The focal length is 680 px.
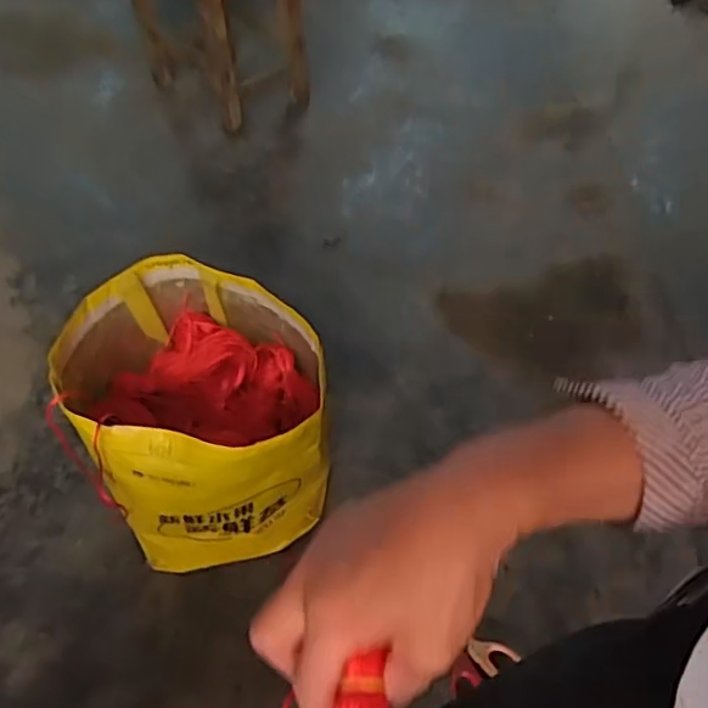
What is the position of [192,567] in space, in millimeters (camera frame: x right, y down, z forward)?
(-176, 234, 747)

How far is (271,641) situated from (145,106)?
1.29 m

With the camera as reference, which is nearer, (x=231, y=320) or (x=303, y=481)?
(x=303, y=481)

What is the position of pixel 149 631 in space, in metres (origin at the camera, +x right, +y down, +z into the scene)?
(-0.216, 0.294, 0.721)

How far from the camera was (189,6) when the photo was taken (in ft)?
3.90

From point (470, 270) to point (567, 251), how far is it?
0.469 ft

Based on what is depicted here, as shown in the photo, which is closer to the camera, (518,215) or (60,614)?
(60,614)

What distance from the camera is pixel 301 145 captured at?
131.2 centimetres

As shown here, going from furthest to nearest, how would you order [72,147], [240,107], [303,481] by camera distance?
[72,147], [240,107], [303,481]

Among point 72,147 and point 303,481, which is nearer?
point 303,481

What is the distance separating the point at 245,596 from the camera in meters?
0.74

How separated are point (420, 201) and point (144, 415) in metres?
0.57

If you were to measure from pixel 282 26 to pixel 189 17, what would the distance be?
18.2 cm

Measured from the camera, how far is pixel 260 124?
1.31 metres

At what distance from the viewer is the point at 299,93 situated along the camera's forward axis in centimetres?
130.0

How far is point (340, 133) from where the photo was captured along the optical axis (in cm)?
127.7

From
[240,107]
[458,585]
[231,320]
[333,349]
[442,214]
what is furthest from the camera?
[240,107]

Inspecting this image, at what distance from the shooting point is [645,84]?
3.923 feet

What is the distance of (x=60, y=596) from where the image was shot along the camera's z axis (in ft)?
2.41

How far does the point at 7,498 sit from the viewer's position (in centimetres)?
82.2

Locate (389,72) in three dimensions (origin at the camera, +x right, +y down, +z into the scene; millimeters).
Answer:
(74, -577, 1415)

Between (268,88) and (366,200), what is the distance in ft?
1.16

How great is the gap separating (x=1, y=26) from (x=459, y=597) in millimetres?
1567
